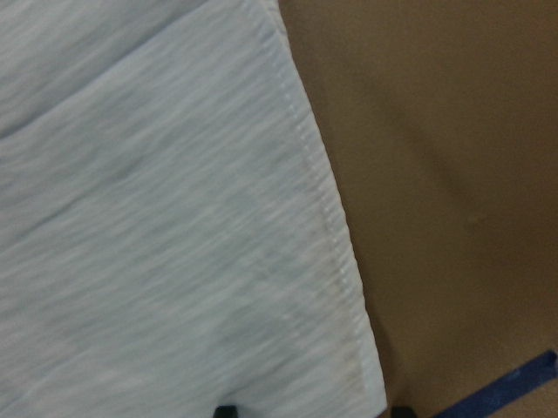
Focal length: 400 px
The camera's distance to pixel 541,115 comes out to 14.2 cm.
The camera sees pixel 186,96 at a depth of 13.9 cm.
Pixel 151,347 has a depth from the camera of 13.9 cm.
From the lens, pixel 40,30 is about 13.9 cm away.
